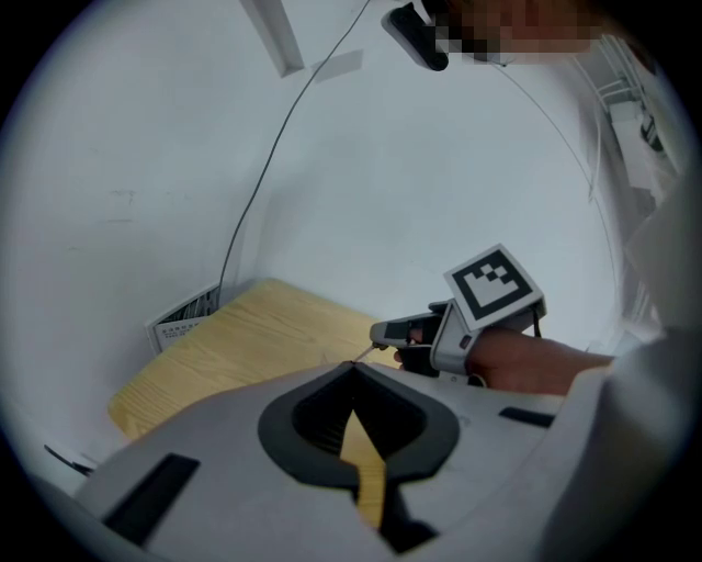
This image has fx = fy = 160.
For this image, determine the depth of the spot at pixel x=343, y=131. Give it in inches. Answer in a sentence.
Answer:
The distance between the lens and the spot at pixel x=343, y=131 is 18.2 in.
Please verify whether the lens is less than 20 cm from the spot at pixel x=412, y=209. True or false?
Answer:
False
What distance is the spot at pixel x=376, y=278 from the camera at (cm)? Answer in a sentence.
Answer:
Along the camera's viewing axis, the spot at pixel x=376, y=278 is 63.2 cm out.
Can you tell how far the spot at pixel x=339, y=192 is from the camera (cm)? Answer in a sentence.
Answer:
In this image, the depth of the spot at pixel x=339, y=192 is roughly 53.5 cm.
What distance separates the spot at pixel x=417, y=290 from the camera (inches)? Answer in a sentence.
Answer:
The spot at pixel x=417, y=290 lies at roughly 25.5 in from the camera.
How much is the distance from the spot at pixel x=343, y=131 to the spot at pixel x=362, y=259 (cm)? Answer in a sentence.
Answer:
The distance of the spot at pixel x=343, y=131 from the spot at pixel x=362, y=259 is about 47.2 cm.
